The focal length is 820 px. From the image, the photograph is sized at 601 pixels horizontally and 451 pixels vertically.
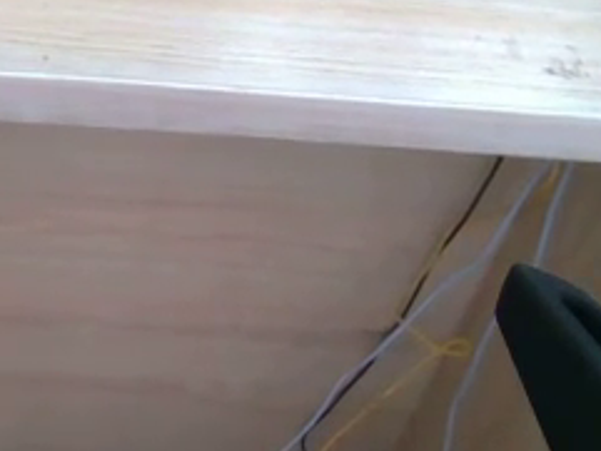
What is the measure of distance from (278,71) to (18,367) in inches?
32.63

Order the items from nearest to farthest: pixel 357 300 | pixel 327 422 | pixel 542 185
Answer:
1. pixel 542 185
2. pixel 357 300
3. pixel 327 422

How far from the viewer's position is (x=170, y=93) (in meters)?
0.272

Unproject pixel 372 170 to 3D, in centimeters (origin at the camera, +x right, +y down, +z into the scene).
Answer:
(6.8, -5.5, 89.6)

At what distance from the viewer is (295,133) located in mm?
288

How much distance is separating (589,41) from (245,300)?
671 mm

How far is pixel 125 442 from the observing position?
3.720 feet

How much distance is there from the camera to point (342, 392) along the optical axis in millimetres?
1125

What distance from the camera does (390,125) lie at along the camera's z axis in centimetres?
29.5

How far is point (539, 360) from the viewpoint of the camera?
13.2cm

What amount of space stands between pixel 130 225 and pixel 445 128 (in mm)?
628

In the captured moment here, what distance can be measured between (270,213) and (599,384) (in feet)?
2.616

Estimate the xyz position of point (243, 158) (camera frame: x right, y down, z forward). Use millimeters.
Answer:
(-64, -68, 862)

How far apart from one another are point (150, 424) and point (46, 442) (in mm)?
157

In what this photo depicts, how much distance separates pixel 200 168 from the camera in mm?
855

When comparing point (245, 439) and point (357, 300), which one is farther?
point (245, 439)

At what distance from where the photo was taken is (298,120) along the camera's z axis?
287 millimetres

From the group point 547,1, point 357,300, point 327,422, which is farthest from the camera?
point 327,422

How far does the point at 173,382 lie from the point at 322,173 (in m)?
0.368

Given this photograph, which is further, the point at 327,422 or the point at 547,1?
the point at 327,422

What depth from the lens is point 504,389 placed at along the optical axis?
3.163 ft

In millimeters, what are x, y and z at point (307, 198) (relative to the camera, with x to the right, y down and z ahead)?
(2, -28, 904)

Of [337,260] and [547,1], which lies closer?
[547,1]
